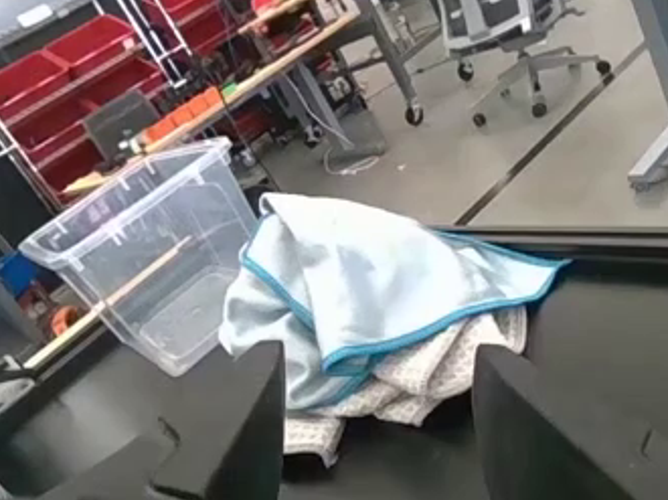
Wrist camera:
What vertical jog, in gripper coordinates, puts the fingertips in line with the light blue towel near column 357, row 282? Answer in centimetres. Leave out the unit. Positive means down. 9.6
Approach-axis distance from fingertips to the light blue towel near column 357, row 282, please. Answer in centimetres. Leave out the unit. 26.0
